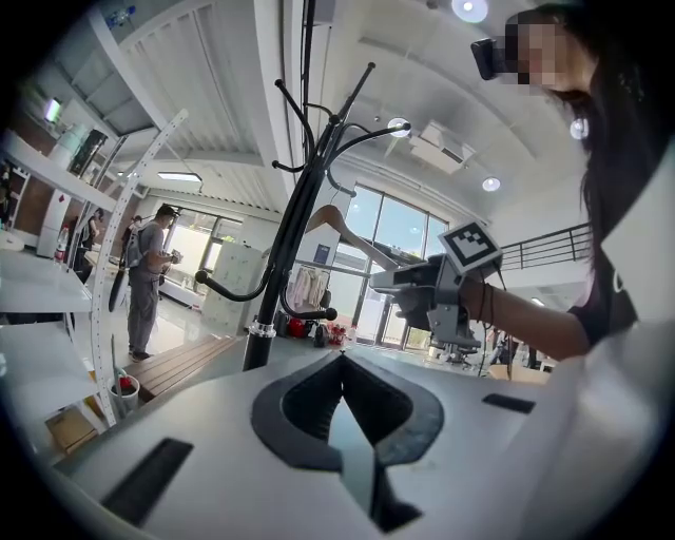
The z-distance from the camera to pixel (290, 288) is 3.3m.
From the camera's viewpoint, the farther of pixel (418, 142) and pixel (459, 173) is pixel (459, 173).
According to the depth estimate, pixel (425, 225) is 4.6m from the camera.
